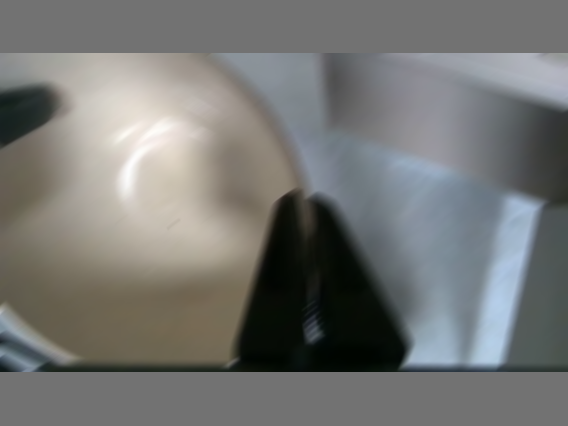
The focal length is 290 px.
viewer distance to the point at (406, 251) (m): 0.61
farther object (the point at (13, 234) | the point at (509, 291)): point at (509, 291)
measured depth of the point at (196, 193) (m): 0.16
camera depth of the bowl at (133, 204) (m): 0.17
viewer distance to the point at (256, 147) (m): 0.14
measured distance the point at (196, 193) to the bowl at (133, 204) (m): 0.04
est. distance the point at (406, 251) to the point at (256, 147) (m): 0.55
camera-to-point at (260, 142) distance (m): 0.14
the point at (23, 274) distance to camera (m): 0.14
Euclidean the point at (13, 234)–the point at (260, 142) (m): 0.13
